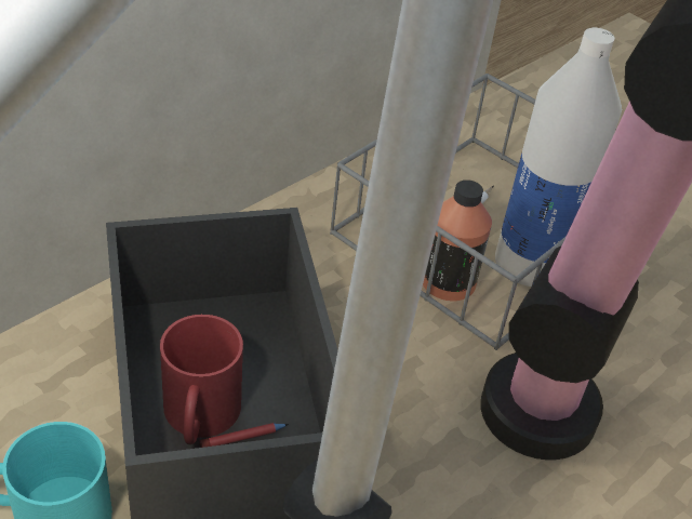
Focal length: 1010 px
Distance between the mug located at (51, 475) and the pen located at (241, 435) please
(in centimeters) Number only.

18

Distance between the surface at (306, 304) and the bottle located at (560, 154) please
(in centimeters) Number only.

31

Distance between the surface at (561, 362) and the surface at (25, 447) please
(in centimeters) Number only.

49

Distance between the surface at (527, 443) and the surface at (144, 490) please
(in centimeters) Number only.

38

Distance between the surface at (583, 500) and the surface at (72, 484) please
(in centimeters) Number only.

49

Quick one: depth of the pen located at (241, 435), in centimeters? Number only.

99

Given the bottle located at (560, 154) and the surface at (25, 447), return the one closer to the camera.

surface at (25, 447)

